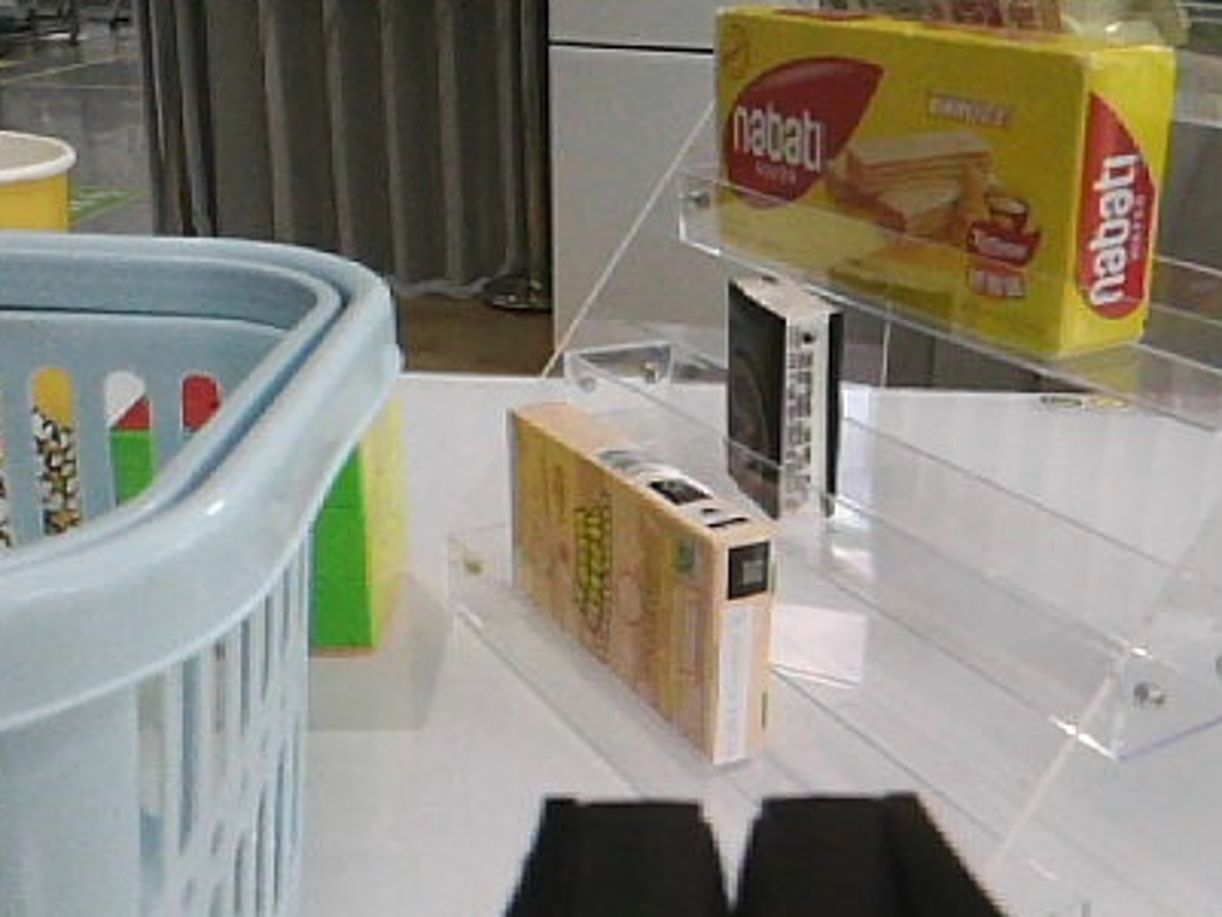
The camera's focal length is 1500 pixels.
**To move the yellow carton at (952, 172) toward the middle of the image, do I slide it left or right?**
left

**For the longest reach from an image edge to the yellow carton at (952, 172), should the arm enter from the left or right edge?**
left

